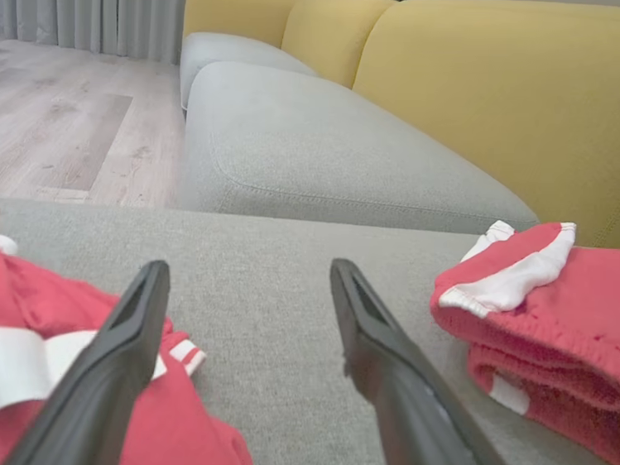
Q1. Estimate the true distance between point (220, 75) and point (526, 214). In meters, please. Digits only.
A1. 0.823

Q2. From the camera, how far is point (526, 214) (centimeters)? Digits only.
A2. 69.3

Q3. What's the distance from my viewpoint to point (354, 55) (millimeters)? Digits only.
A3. 1585

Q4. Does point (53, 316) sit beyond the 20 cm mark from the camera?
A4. No

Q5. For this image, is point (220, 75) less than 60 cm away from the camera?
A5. No

